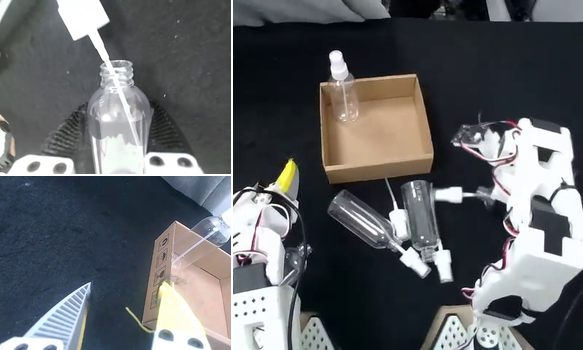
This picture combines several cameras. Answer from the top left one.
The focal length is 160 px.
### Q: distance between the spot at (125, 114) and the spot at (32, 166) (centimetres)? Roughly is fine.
6cm

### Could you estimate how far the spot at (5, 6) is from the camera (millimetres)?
107mm

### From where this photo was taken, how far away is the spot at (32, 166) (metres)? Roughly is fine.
0.08m

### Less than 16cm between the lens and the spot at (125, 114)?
Yes

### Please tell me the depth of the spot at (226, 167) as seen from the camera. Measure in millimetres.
142mm

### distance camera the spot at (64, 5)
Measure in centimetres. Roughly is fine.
10cm

